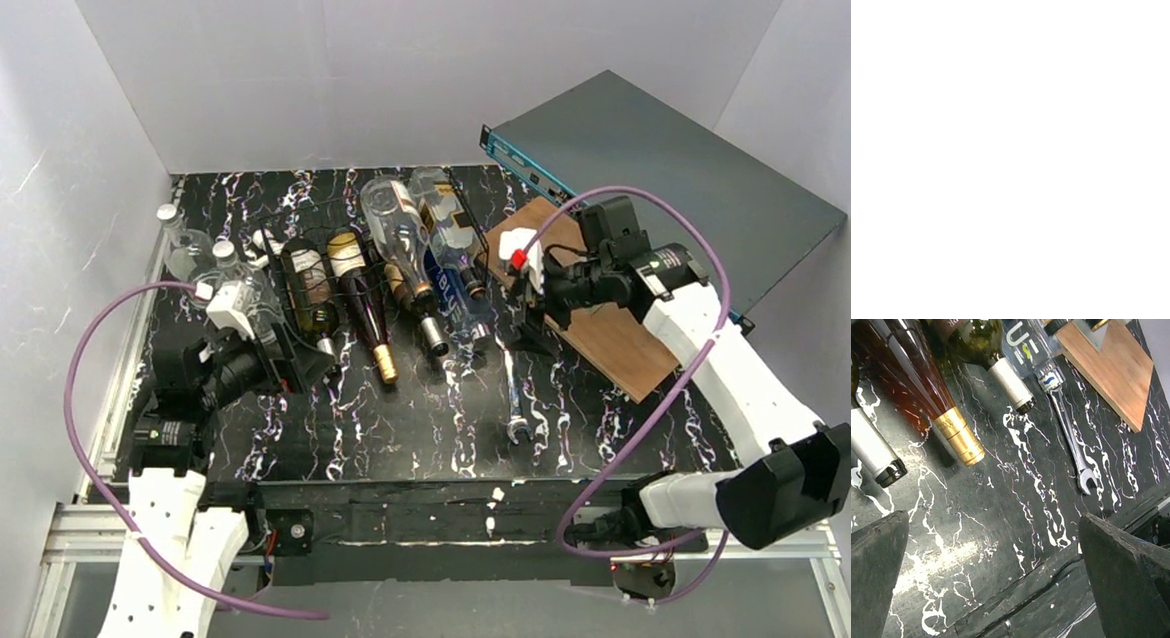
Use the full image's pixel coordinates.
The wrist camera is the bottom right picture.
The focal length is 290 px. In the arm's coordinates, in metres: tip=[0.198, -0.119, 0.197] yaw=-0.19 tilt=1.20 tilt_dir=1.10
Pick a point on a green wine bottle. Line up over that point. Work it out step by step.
Green wine bottle: at (860, 438)
Where the gripper would land: (891, 531)
Offset right in the image ≈ -0.048 m
Offset up in the image ≈ 0.073 m
Image right, in the arm's axes = (cos(yaw), sin(yaw)) = (cos(-0.19), sin(-0.19)) = (0.982, -0.189)
Image up, in the arm's axes = (-sin(yaw), cos(yaw)) = (0.189, 0.982)
Move = offset right · image right + offset up · image up = -0.048 · (0.982, -0.189) + 0.073 · (0.189, 0.982) = (-0.033, 0.081) m
Target = tip + move = (0.198, -0.119) + (-0.033, 0.081) = (0.165, -0.038) m
Length of the move = √((-0.033)² + 0.081²) = 0.087 m
Already lined up (within 0.02 m)? 0.087 ≥ 0.02, so no
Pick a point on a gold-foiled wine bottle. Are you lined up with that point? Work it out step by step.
Gold-foiled wine bottle: at (920, 385)
Where the gripper would land: (891, 531)
Offset right in the image ≈ 0.004 m
Offset up in the image ≈ 0.145 m
Image right, in the arm's axes = (cos(yaw), sin(yaw)) = (cos(-0.19), sin(-0.19)) = (0.982, -0.189)
Image up, in the arm's axes = (-sin(yaw), cos(yaw)) = (0.189, 0.982)
Move = offset right · image right + offset up · image up = 0.004 · (0.982, -0.189) + 0.145 · (0.189, 0.982) = (0.031, 0.142) m
Target = tip + move = (0.198, -0.119) + (0.031, 0.142) = (0.229, 0.023) m
Length of the move = √(0.031² + 0.142²) = 0.145 m
Lined up (within 0.02 m)? 0.145 ≥ 0.02, so no
